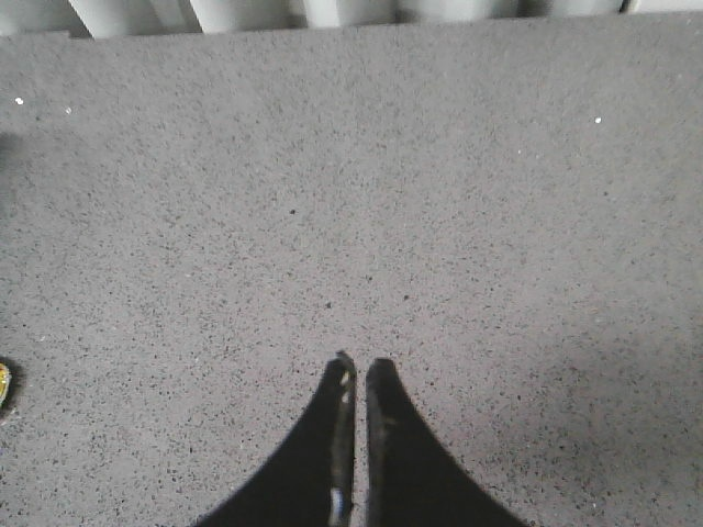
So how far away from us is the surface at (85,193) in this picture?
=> 0.483 m.
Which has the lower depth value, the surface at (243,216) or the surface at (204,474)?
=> The surface at (204,474).
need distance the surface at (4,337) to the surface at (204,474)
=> 0.202 m.
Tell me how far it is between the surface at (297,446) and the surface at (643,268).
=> 0.384 m.
